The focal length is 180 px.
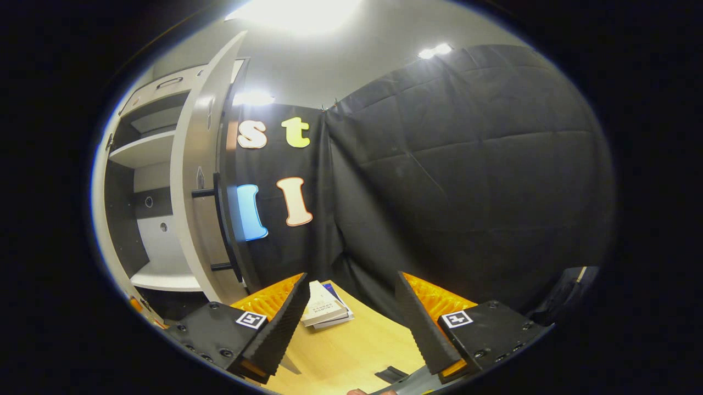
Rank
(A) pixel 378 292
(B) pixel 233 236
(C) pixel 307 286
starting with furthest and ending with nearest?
(A) pixel 378 292, (B) pixel 233 236, (C) pixel 307 286

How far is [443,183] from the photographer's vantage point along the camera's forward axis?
24.62 inches

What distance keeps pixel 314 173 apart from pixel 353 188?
0.307m

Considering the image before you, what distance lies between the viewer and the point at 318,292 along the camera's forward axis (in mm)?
613

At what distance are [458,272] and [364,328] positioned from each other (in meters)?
0.446

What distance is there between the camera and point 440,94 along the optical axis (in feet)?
1.862

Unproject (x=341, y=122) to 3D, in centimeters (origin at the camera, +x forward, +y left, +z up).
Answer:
(111.4, 8.5, 63.3)

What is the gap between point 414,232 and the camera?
74.0cm

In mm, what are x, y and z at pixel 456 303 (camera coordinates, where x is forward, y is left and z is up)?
(79, -65, -73)

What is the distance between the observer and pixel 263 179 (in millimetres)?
880

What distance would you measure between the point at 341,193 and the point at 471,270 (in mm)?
856

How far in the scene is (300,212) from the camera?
3.283 ft

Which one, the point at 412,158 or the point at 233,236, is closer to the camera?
the point at 233,236

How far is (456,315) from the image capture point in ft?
0.199

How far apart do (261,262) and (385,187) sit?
2.510 feet

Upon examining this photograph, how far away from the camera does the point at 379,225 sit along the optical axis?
89.6 centimetres

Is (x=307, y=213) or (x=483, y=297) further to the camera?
(x=307, y=213)

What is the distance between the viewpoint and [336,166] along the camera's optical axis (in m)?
1.142

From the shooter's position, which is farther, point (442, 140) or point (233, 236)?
point (442, 140)

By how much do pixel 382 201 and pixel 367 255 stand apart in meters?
0.360

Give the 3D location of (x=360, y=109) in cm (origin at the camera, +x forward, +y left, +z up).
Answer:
(96.8, -4.5, 66.5)

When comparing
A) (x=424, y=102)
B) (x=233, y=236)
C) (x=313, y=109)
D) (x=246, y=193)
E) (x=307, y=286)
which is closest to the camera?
(x=307, y=286)

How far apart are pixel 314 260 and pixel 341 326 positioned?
54.5cm
